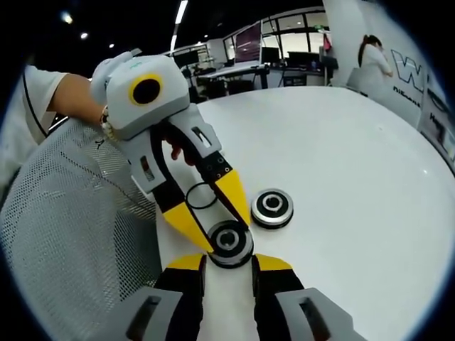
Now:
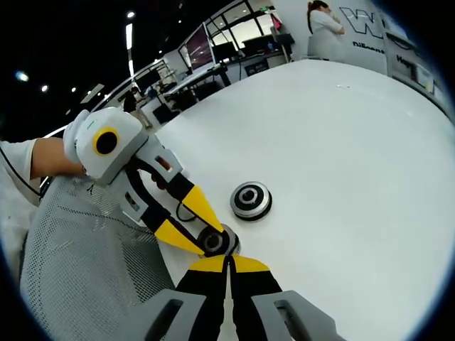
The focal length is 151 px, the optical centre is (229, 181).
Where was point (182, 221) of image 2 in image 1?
[193, 207]
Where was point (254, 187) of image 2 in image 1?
[280, 195]
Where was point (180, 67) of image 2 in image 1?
[220, 56]
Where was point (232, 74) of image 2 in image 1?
[271, 79]
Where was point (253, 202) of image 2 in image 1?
[275, 211]
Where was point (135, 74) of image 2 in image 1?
[175, 49]
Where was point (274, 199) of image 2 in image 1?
[295, 214]
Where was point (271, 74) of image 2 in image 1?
[313, 91]
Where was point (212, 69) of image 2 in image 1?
[255, 68]
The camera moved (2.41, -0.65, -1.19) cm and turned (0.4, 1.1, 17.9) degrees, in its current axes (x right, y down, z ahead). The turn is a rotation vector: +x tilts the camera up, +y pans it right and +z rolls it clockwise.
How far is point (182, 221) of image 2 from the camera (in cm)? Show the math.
Match in image 1: (193, 207)
Lens distortion: small
With the camera's turn undone = (193, 207) rotated by (-0.4, -1.1, -17.9) degrees = (200, 219)
Parallax in x = 200 − 182 = 18 px
Pixels from centre = 200 − 229 = -29 px
Depth = (focal length × move right − pixels from centre × move ahead) ÷ parallax = (151 × 2.41 − (-29) × (-1.19)) ÷ 18 = (363.91 − 34.51) ÷ 18 = 329.4 ÷ 18 = 18.3 cm
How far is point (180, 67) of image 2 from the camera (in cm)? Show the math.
Match in image 1: (220, 56)
Lens distortion: too large to triangulate
Depth ≈ 384.1 cm
